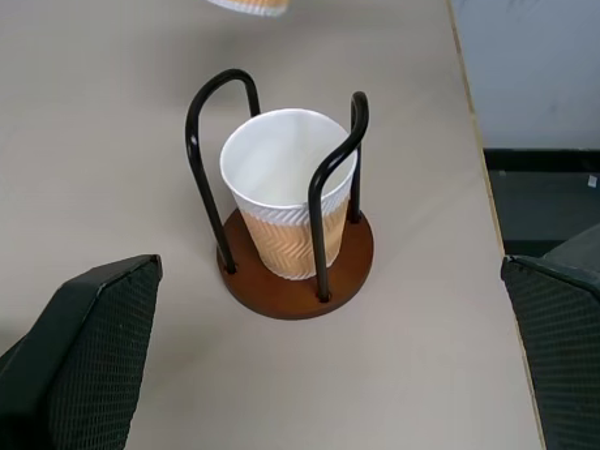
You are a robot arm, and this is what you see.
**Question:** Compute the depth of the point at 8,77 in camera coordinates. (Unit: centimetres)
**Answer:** 48.5 cm

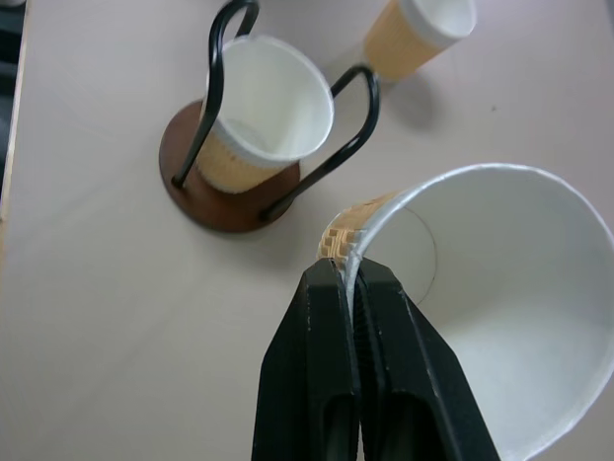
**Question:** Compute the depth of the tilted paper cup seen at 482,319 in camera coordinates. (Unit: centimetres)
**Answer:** 13.4 cm

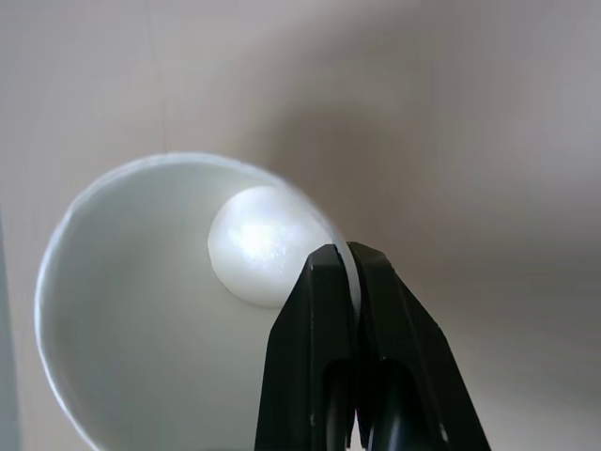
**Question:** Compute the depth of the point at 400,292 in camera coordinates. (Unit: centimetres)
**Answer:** 6.9 cm

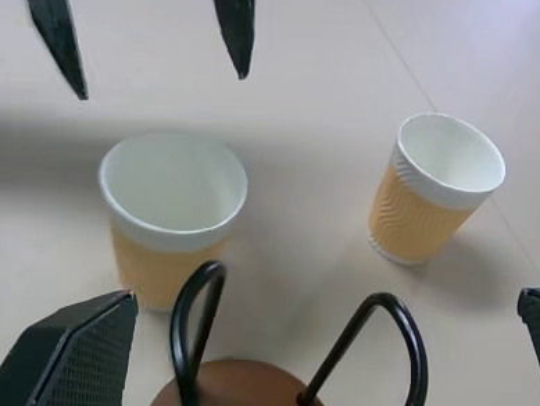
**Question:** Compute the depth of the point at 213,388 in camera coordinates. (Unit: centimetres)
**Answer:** 28.8 cm

